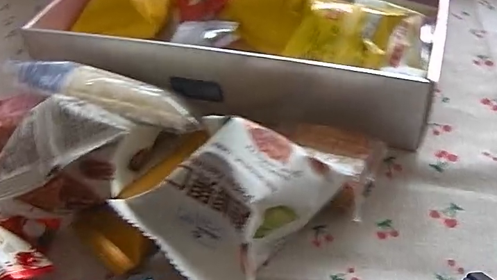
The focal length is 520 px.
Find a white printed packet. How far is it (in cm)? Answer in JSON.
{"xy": [232, 203], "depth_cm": 19.5}
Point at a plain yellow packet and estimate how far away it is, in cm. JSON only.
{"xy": [132, 6], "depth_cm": 31.4}
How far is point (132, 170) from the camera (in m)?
0.255
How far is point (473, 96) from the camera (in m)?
0.310
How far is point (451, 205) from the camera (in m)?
0.247
